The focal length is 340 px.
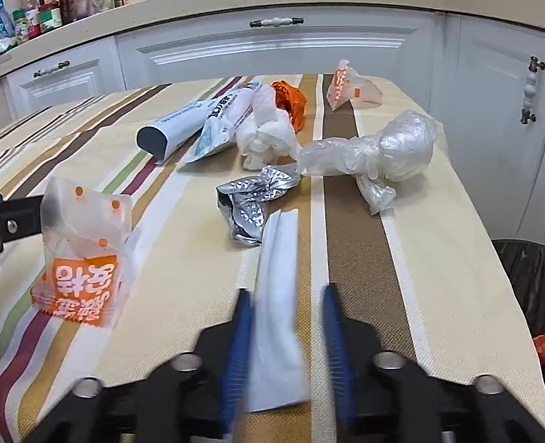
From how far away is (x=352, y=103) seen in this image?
334mm

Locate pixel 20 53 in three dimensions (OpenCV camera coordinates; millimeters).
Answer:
(-692, -447, 627)

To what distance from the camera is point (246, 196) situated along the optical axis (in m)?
0.162

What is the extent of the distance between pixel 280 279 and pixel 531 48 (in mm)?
579

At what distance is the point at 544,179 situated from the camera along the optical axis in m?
0.416

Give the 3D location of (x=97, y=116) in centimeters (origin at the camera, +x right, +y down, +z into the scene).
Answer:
(-25.3, -14.9, 41.7)

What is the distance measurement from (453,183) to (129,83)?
786 mm

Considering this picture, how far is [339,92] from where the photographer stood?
12.14 inches

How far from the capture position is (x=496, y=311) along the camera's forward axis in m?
0.113

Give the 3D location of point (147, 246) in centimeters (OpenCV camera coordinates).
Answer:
(-6.7, 1.3, 17.0)

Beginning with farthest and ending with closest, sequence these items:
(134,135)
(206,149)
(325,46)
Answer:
(325,46)
(134,135)
(206,149)

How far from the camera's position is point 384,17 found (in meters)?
0.638

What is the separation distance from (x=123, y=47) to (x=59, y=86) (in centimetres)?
22.1

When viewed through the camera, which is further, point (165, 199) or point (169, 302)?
point (165, 199)

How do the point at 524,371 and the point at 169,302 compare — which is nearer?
the point at 524,371

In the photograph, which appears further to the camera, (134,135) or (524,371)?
(134,135)

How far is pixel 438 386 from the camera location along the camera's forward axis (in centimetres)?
6.6

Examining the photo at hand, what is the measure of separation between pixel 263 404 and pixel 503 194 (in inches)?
25.80

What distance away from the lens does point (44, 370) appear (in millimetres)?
106

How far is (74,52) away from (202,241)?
801mm

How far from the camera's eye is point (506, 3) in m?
0.373

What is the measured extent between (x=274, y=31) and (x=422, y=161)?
2.109 feet

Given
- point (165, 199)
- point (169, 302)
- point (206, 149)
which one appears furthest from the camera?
point (206, 149)
